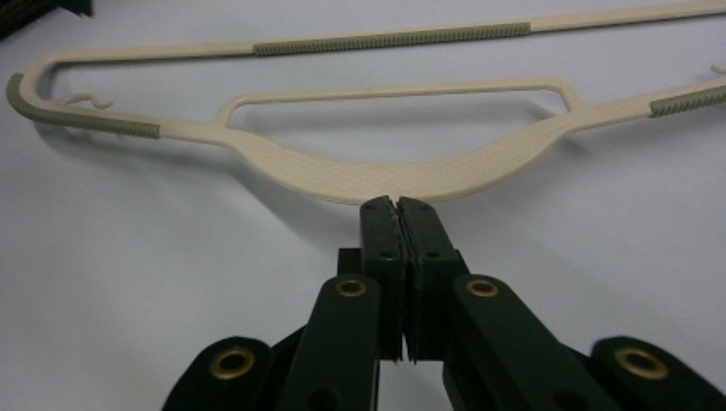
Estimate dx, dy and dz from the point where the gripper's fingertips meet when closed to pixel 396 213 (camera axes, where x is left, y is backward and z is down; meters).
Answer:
(0.000, 0.018, -0.004)

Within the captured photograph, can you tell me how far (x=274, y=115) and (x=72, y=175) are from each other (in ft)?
0.34

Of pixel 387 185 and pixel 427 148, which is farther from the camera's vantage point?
pixel 427 148

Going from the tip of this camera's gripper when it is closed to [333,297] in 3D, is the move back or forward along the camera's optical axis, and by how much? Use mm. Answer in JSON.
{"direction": "back", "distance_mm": 47}

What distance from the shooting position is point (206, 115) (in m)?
0.19

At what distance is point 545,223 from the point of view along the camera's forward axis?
0.15 meters

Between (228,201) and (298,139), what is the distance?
44 millimetres

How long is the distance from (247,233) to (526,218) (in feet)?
0.38

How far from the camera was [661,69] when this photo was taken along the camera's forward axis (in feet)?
0.58

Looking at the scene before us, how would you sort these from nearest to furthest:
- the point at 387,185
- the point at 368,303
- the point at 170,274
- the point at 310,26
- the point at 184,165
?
the point at 368,303 → the point at 387,185 → the point at 170,274 → the point at 184,165 → the point at 310,26

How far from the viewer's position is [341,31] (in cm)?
21.4

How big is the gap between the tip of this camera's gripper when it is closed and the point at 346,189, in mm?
19

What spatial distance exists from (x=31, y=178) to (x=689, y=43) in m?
0.33

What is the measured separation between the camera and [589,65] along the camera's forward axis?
0.18 metres

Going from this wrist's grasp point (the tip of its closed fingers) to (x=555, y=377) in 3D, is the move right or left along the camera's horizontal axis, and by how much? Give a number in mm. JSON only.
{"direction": "right", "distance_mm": 17}

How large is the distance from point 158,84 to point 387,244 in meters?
0.19

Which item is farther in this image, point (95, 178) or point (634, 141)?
point (95, 178)

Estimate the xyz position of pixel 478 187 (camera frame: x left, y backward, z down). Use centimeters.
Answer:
(-3.6, -11.5, -0.5)

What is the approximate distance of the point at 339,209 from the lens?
0.521 feet

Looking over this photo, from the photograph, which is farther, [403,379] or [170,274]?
[170,274]

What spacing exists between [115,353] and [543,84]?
0.22 meters

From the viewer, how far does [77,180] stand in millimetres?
182

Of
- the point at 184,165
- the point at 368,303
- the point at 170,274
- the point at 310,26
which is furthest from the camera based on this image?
the point at 310,26

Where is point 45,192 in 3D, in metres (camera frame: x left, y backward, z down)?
(0.155, -0.181, -0.006)

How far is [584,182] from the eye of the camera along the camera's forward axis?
15.4cm

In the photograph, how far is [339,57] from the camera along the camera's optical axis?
20.4 cm

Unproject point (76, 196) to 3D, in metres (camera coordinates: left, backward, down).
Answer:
(0.138, -0.178, -0.004)
